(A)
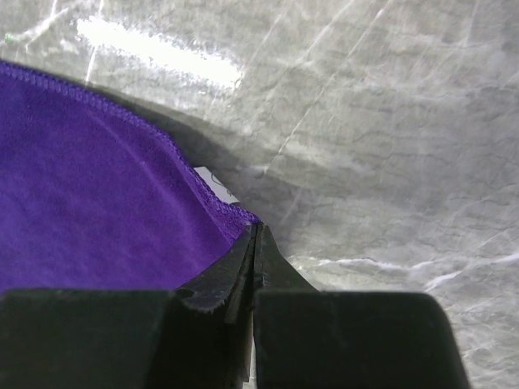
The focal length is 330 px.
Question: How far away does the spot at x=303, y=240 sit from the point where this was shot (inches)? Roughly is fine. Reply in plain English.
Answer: Roughly 8 inches.

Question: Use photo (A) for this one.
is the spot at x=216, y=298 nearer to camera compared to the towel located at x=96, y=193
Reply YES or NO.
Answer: YES

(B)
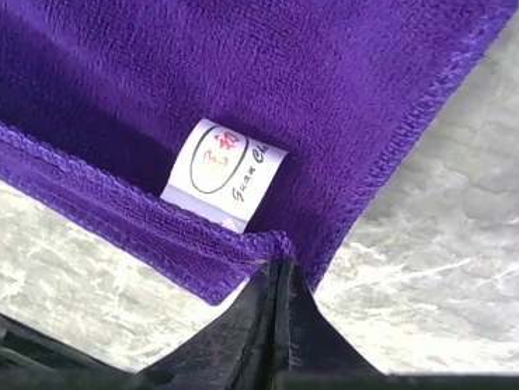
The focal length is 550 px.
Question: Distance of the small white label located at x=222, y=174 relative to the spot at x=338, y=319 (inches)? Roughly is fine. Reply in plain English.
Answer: 4 inches

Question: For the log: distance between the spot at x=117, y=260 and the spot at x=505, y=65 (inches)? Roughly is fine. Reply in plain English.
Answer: Roughly 7 inches in a straight line.

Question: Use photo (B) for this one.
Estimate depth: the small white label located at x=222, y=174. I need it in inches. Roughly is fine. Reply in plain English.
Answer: Somewhere near 6 inches.

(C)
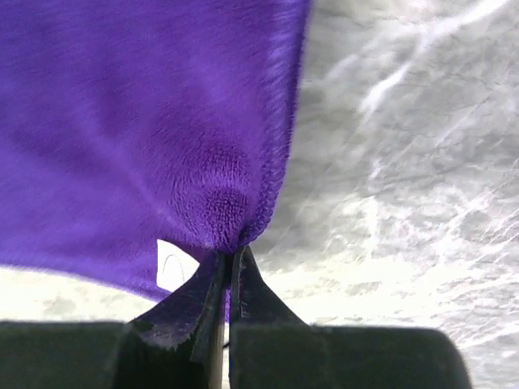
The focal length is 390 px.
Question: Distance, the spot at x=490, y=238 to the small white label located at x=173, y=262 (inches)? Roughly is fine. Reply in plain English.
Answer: I get 6 inches.

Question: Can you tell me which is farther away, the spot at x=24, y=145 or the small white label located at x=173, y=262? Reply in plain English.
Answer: Probably the small white label located at x=173, y=262.

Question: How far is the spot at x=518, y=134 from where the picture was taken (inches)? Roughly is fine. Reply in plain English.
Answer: It's roughly 5 inches from the lens.

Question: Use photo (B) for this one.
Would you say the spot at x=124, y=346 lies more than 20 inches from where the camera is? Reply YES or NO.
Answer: NO

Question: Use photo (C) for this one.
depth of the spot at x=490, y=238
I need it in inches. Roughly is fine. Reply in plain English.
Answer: The spot at x=490, y=238 sits about 7 inches away.

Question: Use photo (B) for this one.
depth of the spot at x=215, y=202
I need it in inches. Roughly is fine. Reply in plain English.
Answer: The camera is 6 inches from the spot at x=215, y=202.

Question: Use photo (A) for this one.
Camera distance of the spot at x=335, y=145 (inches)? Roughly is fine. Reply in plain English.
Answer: Around 6 inches.

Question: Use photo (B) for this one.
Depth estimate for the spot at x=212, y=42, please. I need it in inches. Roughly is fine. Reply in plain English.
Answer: 6 inches from the camera.

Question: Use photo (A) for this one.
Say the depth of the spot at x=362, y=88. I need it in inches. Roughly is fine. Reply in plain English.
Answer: The depth is 5 inches.

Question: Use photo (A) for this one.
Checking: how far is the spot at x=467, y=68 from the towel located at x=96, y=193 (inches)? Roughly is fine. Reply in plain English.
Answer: Roughly 8 inches.

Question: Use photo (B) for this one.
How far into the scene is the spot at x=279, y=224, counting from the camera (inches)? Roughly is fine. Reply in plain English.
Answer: Looks like 7 inches.

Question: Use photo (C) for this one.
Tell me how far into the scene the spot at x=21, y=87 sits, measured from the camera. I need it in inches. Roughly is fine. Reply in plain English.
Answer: About 5 inches.

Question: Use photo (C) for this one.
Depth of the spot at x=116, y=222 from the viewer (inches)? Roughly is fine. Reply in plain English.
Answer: 7 inches or so.

